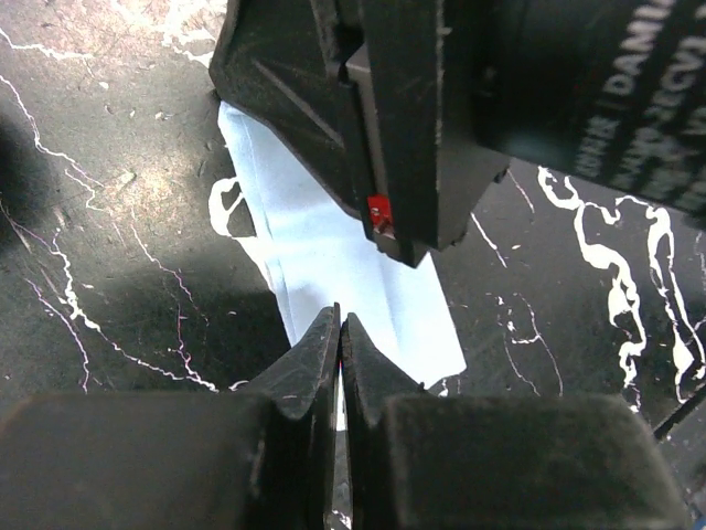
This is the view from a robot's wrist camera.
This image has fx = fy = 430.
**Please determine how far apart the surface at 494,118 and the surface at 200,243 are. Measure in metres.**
The surface at 494,118 and the surface at 200,243 are 0.113 m apart.

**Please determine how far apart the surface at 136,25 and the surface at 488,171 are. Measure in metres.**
The surface at 136,25 and the surface at 488,171 are 0.127 m apart.

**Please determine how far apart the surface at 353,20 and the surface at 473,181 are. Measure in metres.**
The surface at 353,20 and the surface at 473,181 are 0.035 m apart.

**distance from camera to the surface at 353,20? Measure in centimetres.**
Along the camera's viewing axis, the surface at 353,20 is 6.2 cm out.

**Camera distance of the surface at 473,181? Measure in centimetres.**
The surface at 473,181 lies at roughly 7.9 cm from the camera.

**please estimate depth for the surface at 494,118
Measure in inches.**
The depth of the surface at 494,118 is 2.5 in.

